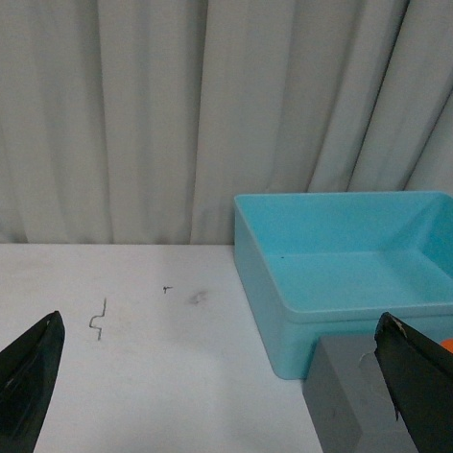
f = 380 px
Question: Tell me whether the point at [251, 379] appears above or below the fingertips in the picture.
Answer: below

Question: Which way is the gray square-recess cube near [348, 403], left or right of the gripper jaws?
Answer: right

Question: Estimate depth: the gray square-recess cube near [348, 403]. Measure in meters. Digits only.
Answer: 0.283

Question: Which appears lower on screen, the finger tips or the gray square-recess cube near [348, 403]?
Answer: the gray square-recess cube near [348, 403]

